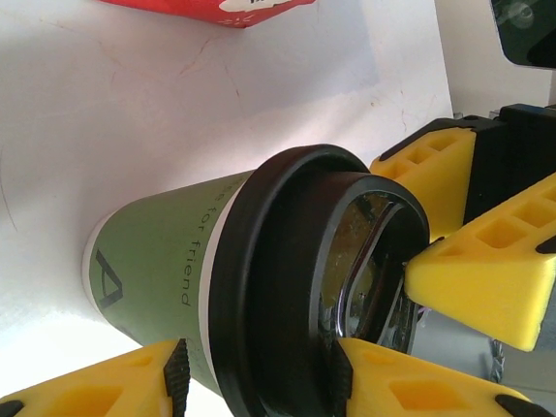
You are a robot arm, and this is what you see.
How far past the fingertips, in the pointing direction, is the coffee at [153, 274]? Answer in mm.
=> 27
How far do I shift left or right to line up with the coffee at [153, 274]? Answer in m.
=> left by 0.031
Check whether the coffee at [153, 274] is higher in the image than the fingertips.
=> yes
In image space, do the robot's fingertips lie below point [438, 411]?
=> no
